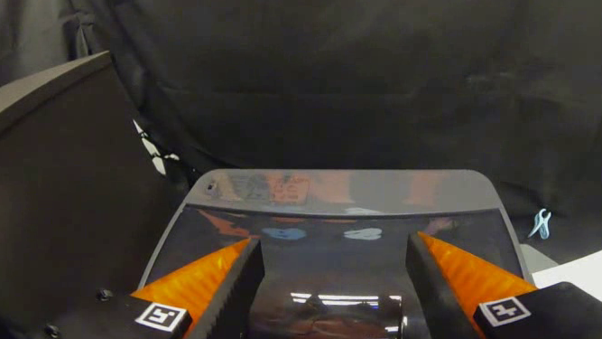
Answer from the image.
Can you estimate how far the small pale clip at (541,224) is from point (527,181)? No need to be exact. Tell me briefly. Measured in 3D, the distance from point (527,181) to the small pale clip at (541,224) is 25 centimetres.
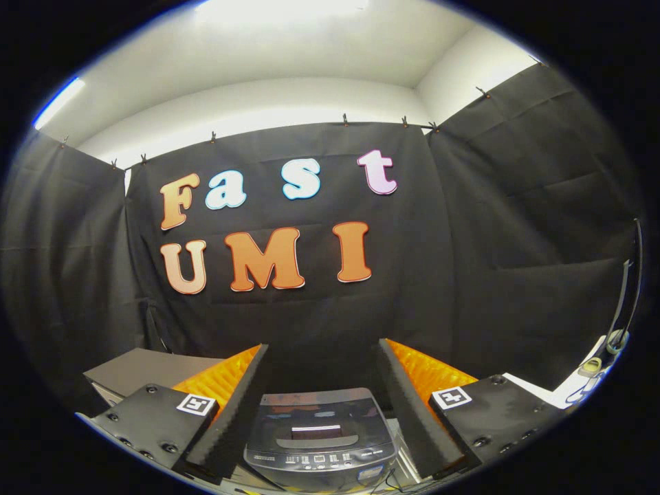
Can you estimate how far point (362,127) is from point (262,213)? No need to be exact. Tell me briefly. Measured in 3D, the distance from point (262,213) to point (362,127) is 83 centimetres.
